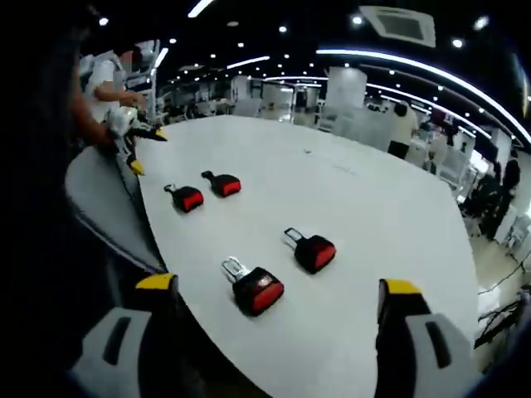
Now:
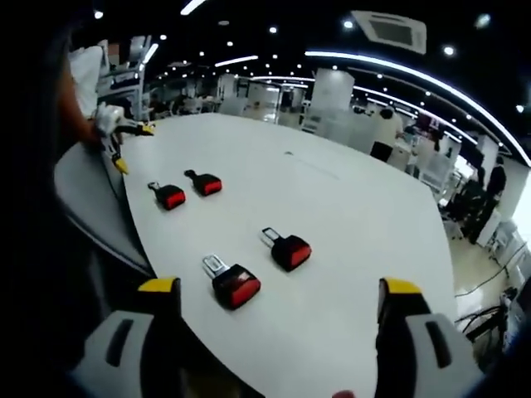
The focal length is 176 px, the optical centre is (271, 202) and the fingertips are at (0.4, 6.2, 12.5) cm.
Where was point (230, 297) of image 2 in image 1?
[252, 303]
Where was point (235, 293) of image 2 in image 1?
[257, 298]
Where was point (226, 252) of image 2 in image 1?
[247, 255]
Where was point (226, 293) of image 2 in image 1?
[248, 298]
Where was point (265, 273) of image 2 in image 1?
[288, 275]
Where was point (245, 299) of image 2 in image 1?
[267, 304]
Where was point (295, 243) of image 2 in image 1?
[319, 243]
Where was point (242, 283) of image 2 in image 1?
[265, 287]
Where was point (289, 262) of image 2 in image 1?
[313, 263]
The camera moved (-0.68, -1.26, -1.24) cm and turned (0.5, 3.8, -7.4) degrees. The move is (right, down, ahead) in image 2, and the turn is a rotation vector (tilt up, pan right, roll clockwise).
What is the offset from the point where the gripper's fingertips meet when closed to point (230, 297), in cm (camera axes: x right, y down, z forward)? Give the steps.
In image 1: (252, 303)
Lens distortion: too large to triangulate
Estimated depth ≈ 18.7 cm
Right of the camera ≈ -4.9 cm
Down from the camera ≈ 11.6 cm
From the fingertips = (right, down, depth) - fingertips = (-4.9, 11.6, 18.7) - (0.4, 6.2, 12.5) = (-5.3, 5.4, 6.2) cm
Would closing now pinch that exact spot? no
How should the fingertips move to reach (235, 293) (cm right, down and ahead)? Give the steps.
In image 1: (257, 298)
Lens distortion: too large to triangulate
Estimated depth ≈ 19.0 cm
Right of the camera ≈ -4.4 cm
Down from the camera ≈ 11.1 cm
From the fingertips = (right, down, depth) - fingertips = (-4.4, 11.1, 19.0) - (0.4, 6.2, 12.5) = (-4.8, 4.9, 6.5) cm
Would closing now pinch that exact spot? no
